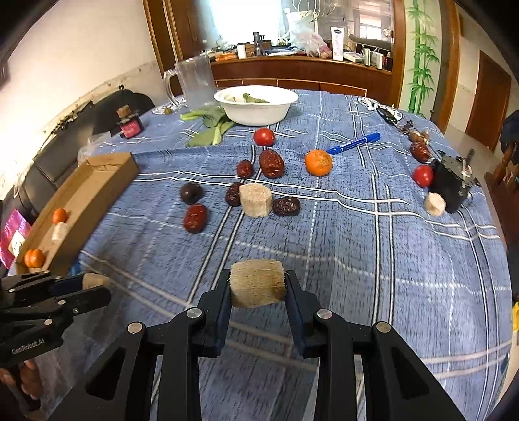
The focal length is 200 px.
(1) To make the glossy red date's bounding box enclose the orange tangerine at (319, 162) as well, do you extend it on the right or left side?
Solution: right
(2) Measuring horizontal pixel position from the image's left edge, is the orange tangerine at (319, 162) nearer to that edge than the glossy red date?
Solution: no
